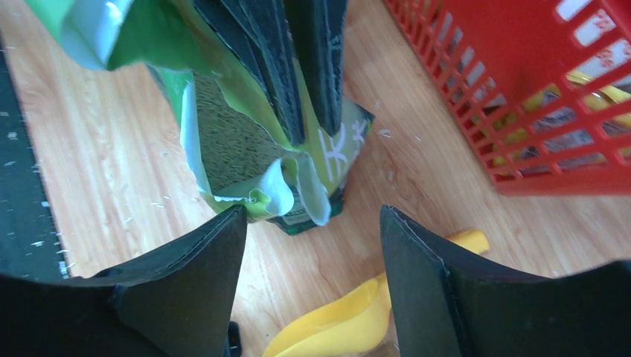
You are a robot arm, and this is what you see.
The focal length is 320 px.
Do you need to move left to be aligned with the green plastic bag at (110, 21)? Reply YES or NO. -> YES
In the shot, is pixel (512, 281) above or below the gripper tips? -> Below
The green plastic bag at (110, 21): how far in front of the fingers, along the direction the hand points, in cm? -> About 0.6 cm
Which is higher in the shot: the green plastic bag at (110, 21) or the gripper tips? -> The green plastic bag at (110, 21)
